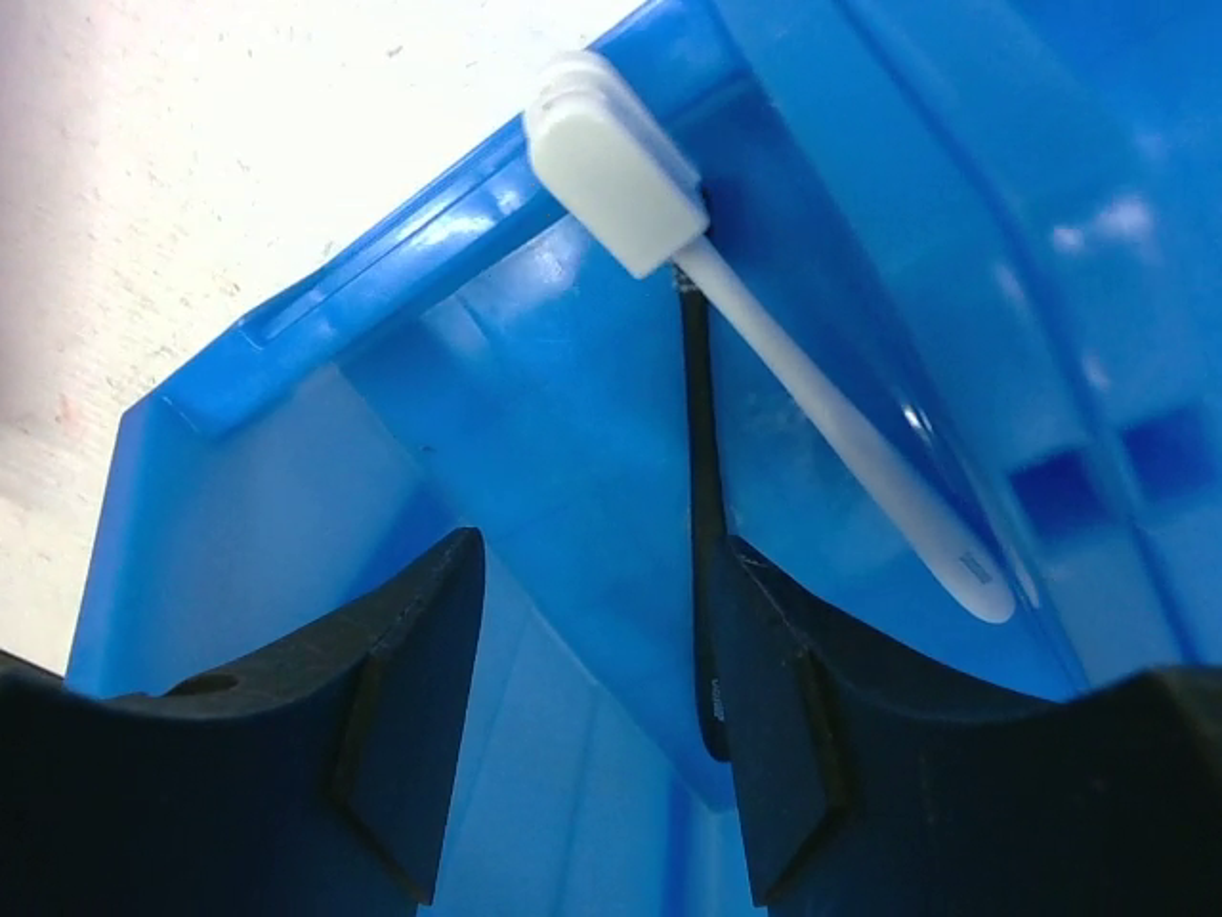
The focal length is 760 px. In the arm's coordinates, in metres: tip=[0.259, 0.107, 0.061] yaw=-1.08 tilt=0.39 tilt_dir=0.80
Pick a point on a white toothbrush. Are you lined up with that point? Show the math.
White toothbrush: at (600, 151)
Spot straight below the gripper: (623, 422)
Error right in the picture ≈ 0.003 m
Error up in the picture ≈ 0.076 m
Picture right, in the arm's axes = (cos(yaw), sin(yaw)) = (cos(-1.08), sin(-1.08)) = (0.471, -0.882)
Picture up, in the arm's axes = (-sin(yaw), cos(yaw)) = (0.882, 0.471)
Move = error right × picture right + error up × picture up = 0.003 × (0.471, -0.882) + 0.076 × (0.882, 0.471) = (0.068, 0.033) m
New position = tip + move = (0.259, 0.107) + (0.068, 0.033) = (0.327, 0.140) m
Distance to move = √(0.068² + 0.033²) = 0.076 m
Lined up (within 0.02 m)? 0.076 ≥ 0.02, so no
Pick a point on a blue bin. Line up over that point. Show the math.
Blue bin: at (965, 191)
Spot straight below the gripper: (623, 422)
Error right in the picture ≈ 0.042 m
Error up in the picture ≈ 0.076 m
Picture right, in the arm's axes = (cos(yaw), sin(yaw)) = (cos(-1.08), sin(-1.08)) = (0.471, -0.882)
Picture up, in the arm's axes = (-sin(yaw), cos(yaw)) = (0.882, 0.471)
Move = error right × picture right + error up × picture up = 0.042 × (0.471, -0.882) + 0.076 × (0.882, 0.471) = (0.087, -0.001) m
New position = tip + move = (0.259, 0.107) + (0.087, -0.001) = (0.346, 0.106) m
Distance to move = √(0.087² + (-0.001)²) = 0.087 m
Lined up before moving (within 0.02 m)? 0.087 ≥ 0.02, so no
